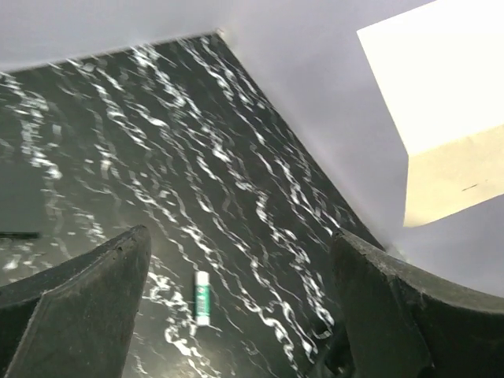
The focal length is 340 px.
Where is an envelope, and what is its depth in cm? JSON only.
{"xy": [479, 102], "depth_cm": 17.2}
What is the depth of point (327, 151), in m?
0.857
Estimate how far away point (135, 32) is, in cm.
68.9
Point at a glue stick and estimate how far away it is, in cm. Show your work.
Location: (203, 297)
Edge pixels: (202, 272), (202, 325)
Size in the image = 325 - 272 = 53 px
Physical size ≈ 8.1 cm
Distance = focal length × physical size / size in the image = 340 × 8.1 / 53 = 52.0 cm
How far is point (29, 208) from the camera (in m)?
0.458
